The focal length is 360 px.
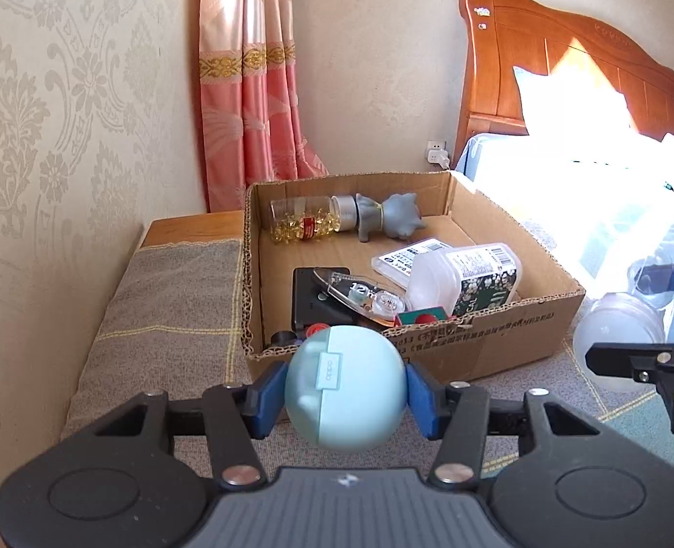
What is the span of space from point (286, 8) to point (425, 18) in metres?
0.630

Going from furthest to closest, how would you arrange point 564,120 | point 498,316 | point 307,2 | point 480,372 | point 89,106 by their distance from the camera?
point 564,120 → point 307,2 → point 89,106 → point 480,372 → point 498,316

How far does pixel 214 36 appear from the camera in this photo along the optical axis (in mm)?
634

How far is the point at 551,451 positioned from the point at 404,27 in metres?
1.489

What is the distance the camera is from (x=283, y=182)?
388 mm

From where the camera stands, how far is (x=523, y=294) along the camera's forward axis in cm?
31.2

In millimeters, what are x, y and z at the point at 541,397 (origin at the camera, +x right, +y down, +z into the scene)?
(56, 34, 84)

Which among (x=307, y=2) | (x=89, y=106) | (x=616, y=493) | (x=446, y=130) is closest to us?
(x=616, y=493)

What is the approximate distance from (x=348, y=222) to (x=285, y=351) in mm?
225

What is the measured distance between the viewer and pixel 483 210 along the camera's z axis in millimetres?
370

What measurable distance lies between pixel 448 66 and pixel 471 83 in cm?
17.0

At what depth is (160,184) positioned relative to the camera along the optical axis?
534mm

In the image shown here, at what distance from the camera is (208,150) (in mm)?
805

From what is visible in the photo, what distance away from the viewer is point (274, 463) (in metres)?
0.212

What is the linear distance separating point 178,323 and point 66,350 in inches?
4.35

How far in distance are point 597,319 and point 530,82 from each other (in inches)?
54.68

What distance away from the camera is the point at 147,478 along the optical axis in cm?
5.3

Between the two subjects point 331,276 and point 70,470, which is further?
point 331,276

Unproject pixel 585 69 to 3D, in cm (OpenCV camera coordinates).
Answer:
(110.8, -93.4, 114.5)

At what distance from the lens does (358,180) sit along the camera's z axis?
404 millimetres

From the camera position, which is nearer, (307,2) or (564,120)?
(307,2)

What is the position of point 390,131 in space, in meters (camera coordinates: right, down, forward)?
(0.217, -0.589, 1.409)

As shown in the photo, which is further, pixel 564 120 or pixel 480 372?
pixel 564 120
